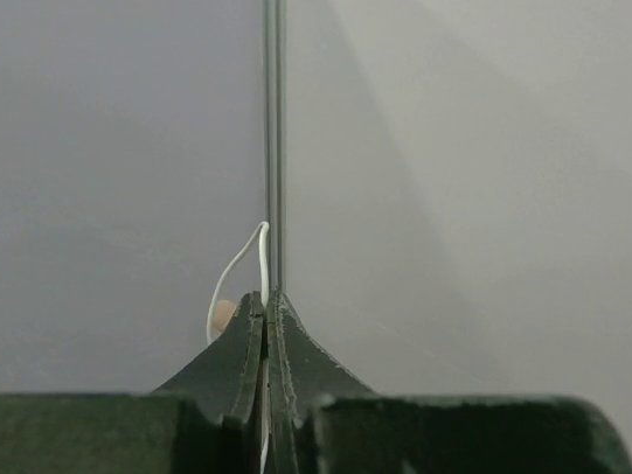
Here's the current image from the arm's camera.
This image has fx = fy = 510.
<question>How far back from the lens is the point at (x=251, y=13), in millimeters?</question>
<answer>Depth: 881 mm.</answer>
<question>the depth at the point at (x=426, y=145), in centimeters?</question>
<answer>Its depth is about 69.3 cm.</answer>
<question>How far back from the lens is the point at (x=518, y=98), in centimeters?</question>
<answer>58.3 cm from the camera.</answer>
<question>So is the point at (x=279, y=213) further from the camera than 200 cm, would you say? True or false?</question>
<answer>False.</answer>
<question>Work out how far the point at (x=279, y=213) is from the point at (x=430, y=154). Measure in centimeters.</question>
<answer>39.2 cm</answer>
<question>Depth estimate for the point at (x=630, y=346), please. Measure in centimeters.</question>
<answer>Roughly 54.0 cm from the viewpoint.</answer>
